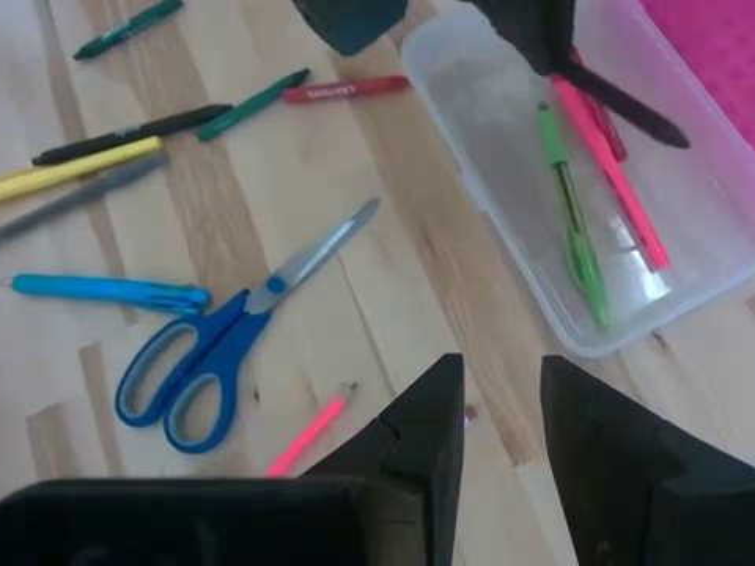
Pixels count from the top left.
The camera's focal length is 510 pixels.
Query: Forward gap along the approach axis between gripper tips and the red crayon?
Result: 26.2 cm.
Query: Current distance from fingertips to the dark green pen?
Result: 30.8 cm.
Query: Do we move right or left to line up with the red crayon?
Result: Left.
